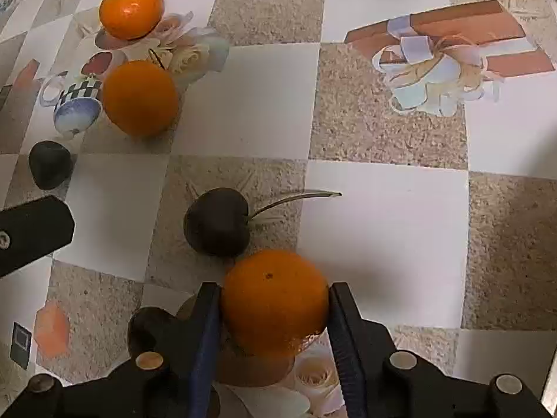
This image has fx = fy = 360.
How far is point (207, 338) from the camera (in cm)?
9.0
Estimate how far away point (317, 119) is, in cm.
15.4
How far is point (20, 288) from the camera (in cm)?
17.6
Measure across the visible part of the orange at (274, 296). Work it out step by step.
Physical size ~ 3.5 cm
Edges: (274, 250), (274, 356)
Size in pixels = 356 - 250 = 106 px
